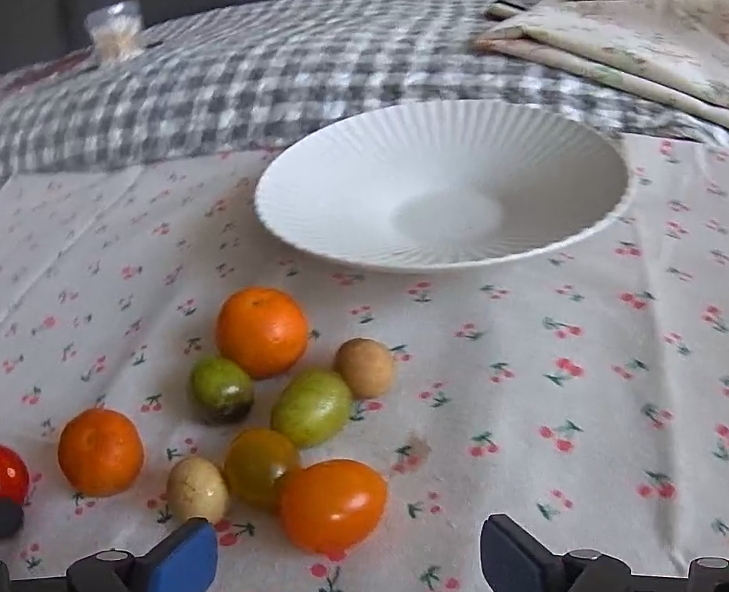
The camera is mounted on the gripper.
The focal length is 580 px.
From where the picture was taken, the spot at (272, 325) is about 26.1 cm away.
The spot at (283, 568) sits 19.0 cm from the camera.
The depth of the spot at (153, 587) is 8.8 cm.
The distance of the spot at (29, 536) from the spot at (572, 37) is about 50.6 cm.
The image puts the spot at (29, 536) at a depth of 21.1 cm.
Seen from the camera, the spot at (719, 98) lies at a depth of 38.5 cm.
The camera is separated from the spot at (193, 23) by 86.0 cm.
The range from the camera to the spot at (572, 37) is 43.4 cm.
